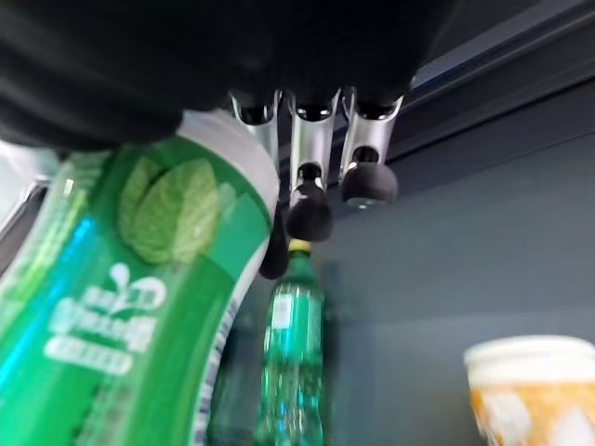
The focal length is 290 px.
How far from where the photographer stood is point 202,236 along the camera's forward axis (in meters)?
0.065

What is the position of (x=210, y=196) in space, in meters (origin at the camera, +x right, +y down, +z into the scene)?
(-0.017, -0.009, 0.067)

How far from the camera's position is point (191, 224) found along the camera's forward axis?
6.4 cm

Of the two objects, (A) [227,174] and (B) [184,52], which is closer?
(B) [184,52]

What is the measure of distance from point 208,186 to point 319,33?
0.037m

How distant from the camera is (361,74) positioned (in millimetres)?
64

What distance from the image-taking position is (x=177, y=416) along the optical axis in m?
0.056

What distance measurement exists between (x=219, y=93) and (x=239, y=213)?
1.04 inches

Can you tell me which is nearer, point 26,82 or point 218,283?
point 26,82

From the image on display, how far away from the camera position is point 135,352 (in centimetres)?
5.4

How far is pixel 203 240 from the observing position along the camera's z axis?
6.5cm

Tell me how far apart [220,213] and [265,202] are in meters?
0.016

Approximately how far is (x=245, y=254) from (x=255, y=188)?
0.058 ft

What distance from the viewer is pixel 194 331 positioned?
62 millimetres

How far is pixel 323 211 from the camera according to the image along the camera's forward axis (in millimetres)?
115

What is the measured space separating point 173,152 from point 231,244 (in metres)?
0.024

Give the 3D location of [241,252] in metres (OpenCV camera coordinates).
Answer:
(-0.011, 0.004, 0.073)

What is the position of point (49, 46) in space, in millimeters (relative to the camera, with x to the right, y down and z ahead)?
(-33, -27, 41)

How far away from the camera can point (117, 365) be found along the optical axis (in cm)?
5.2

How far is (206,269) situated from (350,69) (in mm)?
53
